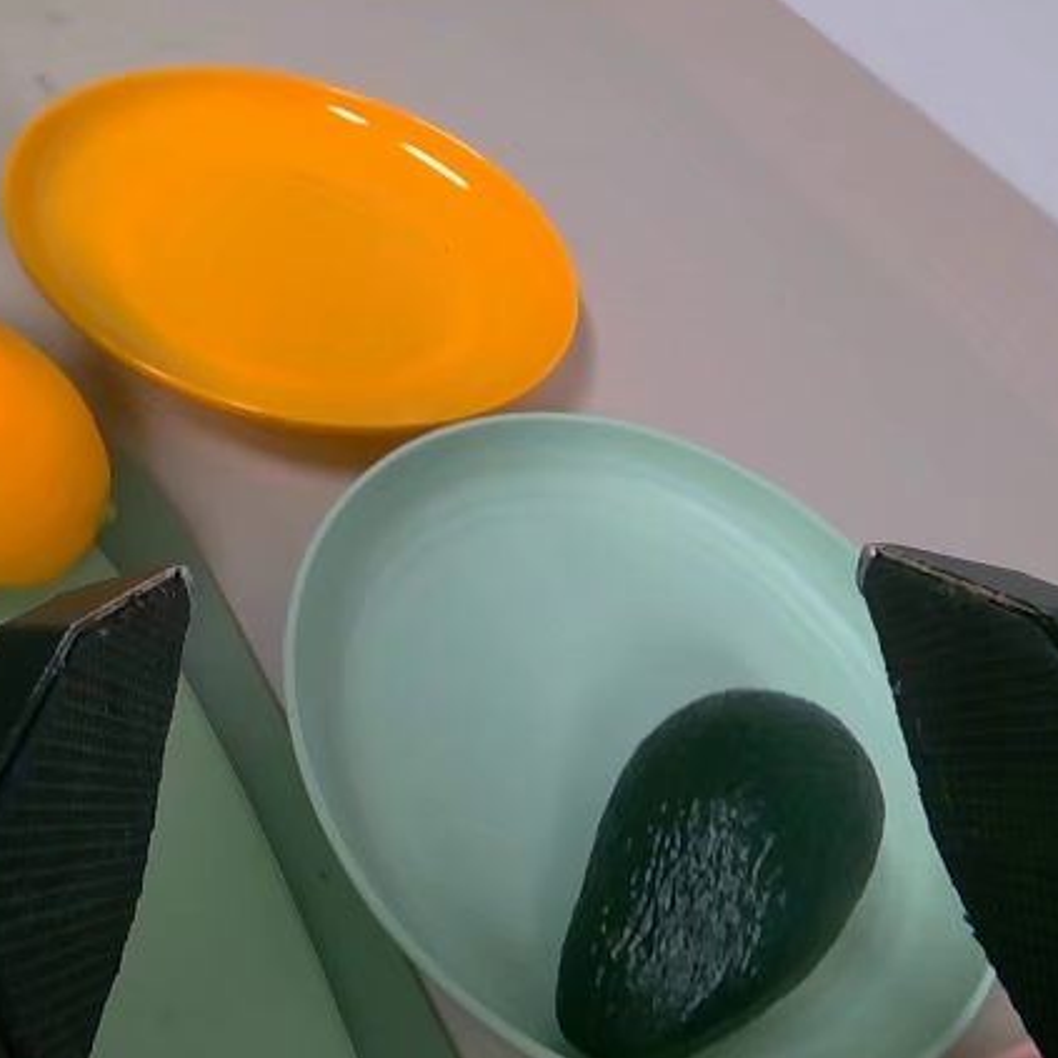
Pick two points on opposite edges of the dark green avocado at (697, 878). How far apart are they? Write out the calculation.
Real size ≈ 5.4 cm
Endpoints: (593, 839), (839, 931)
Size in pixels = √((839 - 593)² + (931 - 839)²) = 263 px
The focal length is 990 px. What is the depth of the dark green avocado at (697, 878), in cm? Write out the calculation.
Depth = focal length × real size / size in pixels = 990 × 5.4 / 263 = 20.3 cm
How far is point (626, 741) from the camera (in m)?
0.252
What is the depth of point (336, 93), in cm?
39.4
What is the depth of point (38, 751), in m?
0.067
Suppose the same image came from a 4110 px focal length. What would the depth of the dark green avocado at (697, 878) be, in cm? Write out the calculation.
Depth = focal length × real size / size in pixels = 4110 × 5.4 / 263 = 84.4 cm
